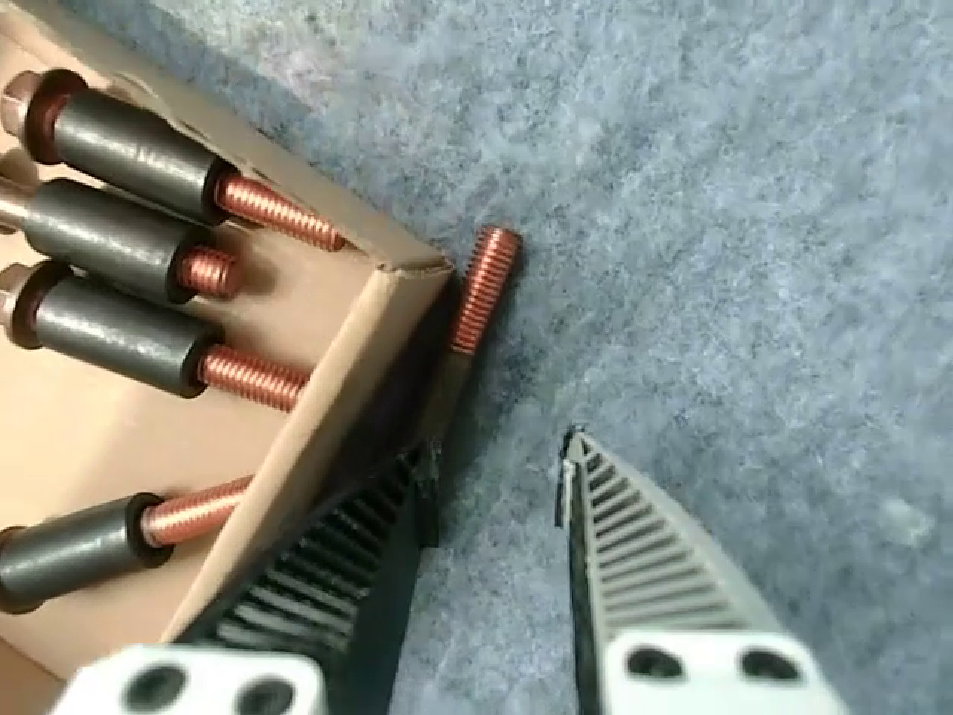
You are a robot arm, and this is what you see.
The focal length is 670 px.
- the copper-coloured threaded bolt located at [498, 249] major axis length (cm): 3
